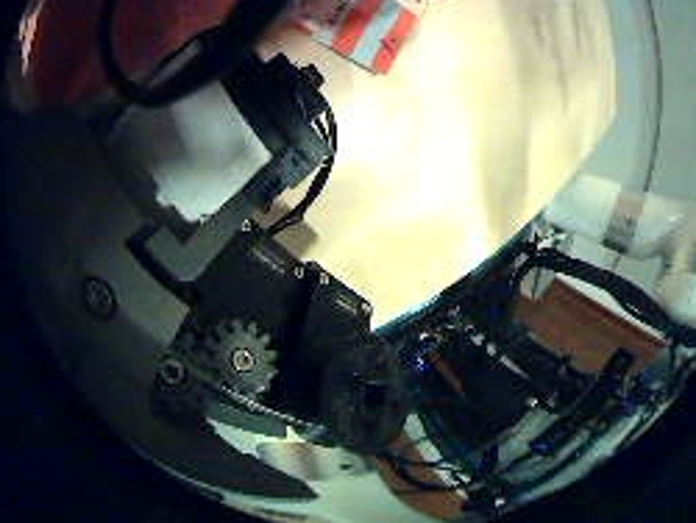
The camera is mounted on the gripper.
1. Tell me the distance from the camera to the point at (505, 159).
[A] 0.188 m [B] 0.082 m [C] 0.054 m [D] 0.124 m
D
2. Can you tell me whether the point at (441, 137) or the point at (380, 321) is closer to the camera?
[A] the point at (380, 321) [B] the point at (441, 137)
B
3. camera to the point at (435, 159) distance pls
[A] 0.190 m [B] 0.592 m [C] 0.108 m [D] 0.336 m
C
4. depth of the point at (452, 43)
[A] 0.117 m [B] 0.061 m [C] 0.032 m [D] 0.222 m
B
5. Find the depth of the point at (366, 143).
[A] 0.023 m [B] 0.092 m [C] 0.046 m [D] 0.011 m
B
